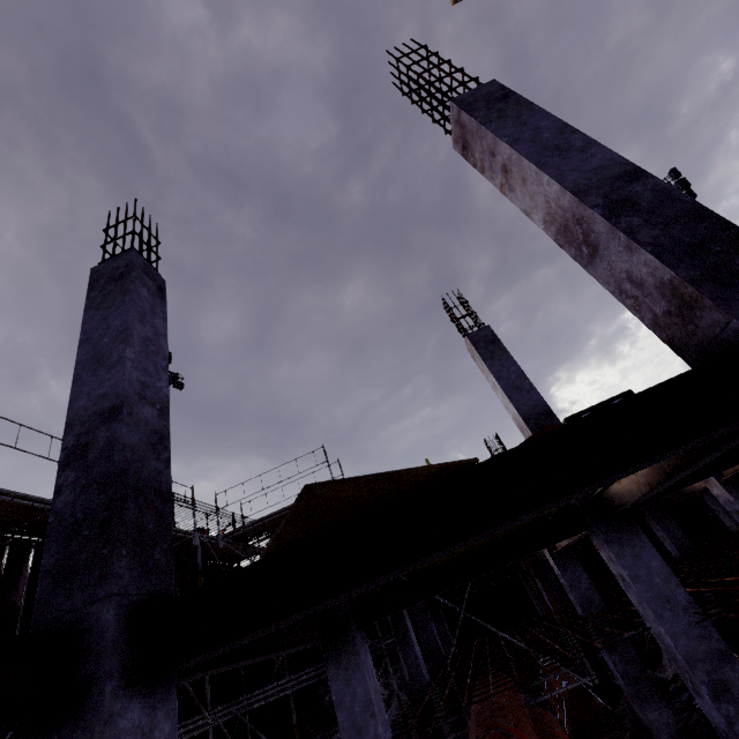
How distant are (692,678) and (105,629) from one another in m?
7.22

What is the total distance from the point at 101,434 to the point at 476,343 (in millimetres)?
7246

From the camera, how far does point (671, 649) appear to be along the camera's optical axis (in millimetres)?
5344

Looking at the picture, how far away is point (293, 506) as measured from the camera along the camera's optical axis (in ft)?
6.29

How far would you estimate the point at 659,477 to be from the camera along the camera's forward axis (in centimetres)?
429

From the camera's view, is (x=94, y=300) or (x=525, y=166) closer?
(x=525, y=166)

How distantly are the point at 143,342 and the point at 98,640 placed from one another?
2746mm

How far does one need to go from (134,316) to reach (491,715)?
8.50m

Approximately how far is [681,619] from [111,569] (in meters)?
7.21

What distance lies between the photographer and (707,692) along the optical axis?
4902mm

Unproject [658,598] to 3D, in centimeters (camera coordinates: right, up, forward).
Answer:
(430, -341, 549)

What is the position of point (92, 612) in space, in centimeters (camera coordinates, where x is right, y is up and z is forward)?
(-181, -159, 241)

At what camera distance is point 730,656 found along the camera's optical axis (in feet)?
16.4

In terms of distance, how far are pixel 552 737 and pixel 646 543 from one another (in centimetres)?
557

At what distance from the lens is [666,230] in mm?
2797

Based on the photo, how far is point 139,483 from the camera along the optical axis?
3.10 metres

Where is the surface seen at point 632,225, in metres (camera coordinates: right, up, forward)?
(2.06, 1.13, 2.90)

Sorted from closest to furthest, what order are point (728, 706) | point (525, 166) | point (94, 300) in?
point (525, 166) < point (94, 300) < point (728, 706)

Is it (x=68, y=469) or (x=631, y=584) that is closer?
(x=68, y=469)

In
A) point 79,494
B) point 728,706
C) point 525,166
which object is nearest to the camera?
point 79,494

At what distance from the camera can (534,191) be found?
375cm

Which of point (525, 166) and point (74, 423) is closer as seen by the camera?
point (74, 423)

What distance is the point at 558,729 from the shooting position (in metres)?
8.63
